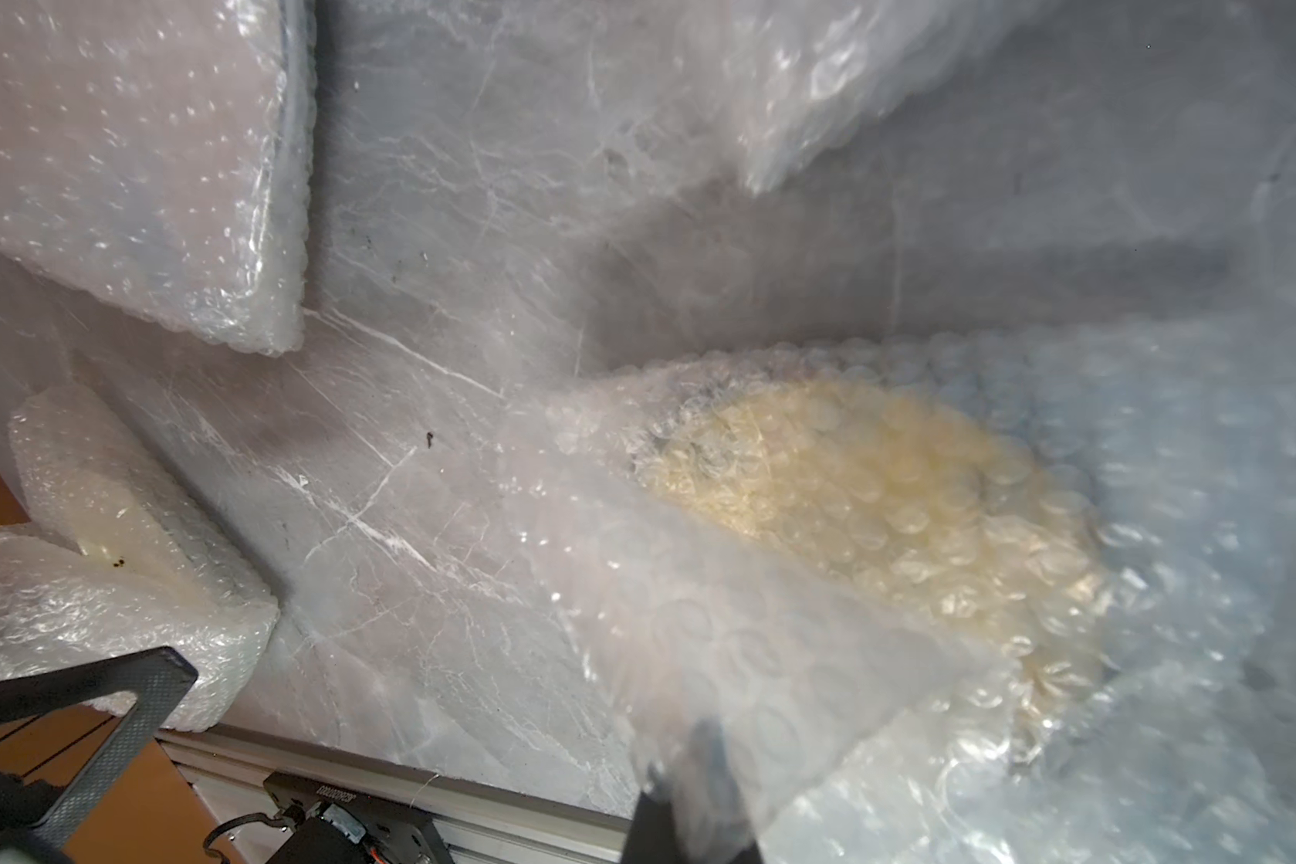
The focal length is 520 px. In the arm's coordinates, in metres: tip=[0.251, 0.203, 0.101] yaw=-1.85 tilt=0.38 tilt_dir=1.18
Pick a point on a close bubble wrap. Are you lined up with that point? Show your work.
Close bubble wrap: pixel (122, 574)
Spot straight below the gripper: (786, 537)
Gap right in the picture ≈ -0.357 m
Gap up in the picture ≈ -0.090 m
Picture right, in the arm's axes = (cos(yaw), sin(yaw)) = (cos(-1.85), sin(-1.85)) = (-0.276, -0.961)
Picture up, in the arm's axes = (-sin(yaw), cos(yaw)) = (0.961, -0.276)
Move = gap right × picture right + gap up × picture up = -0.357 × (-0.276, -0.961) + (-0.090) × (0.961, -0.276) = (0.012, 0.368) m
Goal = tip + move = (0.251, 0.203) + (0.012, 0.368) = (0.263, 0.571) m
Distance to move = √(0.012² + 0.368²) = 0.368 m
Lined up (within 0.02 m)? 0.368 ≥ 0.02, so no
